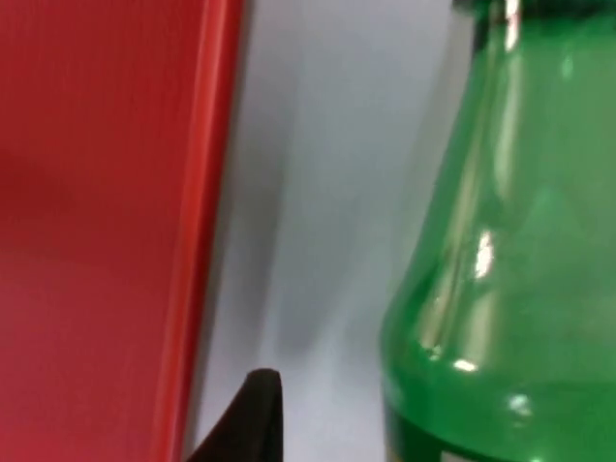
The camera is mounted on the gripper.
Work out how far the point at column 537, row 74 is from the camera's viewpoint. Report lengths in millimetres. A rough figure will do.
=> It's 111 millimetres away.
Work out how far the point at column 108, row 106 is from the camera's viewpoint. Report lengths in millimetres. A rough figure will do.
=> It's 131 millimetres away.
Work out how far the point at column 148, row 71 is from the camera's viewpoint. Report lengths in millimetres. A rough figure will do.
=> It's 130 millimetres away.
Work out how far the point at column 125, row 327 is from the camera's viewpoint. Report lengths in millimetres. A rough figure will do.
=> It's 136 millimetres away.
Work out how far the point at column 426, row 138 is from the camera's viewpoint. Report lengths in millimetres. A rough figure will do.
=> It's 128 millimetres away.
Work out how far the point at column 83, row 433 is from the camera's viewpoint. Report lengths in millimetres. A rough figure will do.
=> It's 140 millimetres away.
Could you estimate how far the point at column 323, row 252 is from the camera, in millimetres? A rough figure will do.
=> 133 millimetres.
